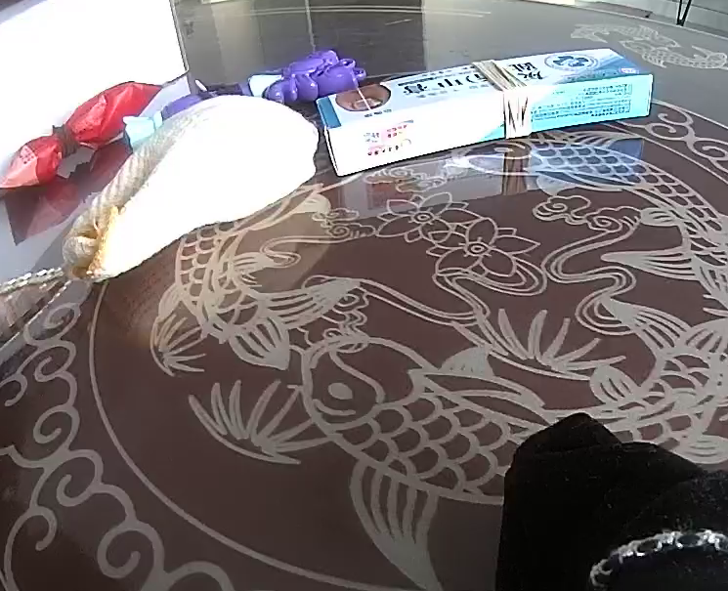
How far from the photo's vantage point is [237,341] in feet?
0.598

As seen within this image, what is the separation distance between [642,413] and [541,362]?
1.21 inches

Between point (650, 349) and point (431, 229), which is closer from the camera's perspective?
point (650, 349)

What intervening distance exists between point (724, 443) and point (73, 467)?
0.594 ft

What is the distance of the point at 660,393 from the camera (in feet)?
0.462

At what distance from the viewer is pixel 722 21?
2226mm

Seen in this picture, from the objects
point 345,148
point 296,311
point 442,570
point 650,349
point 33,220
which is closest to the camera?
point 442,570

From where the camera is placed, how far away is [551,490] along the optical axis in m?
0.096

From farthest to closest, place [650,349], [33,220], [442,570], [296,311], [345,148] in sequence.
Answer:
[33,220], [345,148], [296,311], [650,349], [442,570]

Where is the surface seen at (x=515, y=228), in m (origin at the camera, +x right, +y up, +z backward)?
(0.052, 0.025, -0.204)

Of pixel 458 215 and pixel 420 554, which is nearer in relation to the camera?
pixel 420 554

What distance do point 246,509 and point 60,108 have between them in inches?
13.20

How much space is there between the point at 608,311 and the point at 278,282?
10.7 cm

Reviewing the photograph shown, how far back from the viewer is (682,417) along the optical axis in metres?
0.134

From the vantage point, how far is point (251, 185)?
23.6 cm

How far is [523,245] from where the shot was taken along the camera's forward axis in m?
0.195

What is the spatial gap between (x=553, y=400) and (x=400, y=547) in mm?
56

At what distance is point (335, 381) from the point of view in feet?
0.532

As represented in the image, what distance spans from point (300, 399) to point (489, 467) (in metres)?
0.055

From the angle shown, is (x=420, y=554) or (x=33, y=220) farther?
(x=33, y=220)

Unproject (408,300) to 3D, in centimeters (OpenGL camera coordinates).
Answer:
(1.4, -0.2, -18.2)

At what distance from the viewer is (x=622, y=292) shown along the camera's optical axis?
0.172 m

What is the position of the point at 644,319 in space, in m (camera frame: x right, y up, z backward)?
(0.082, -0.005, -0.162)
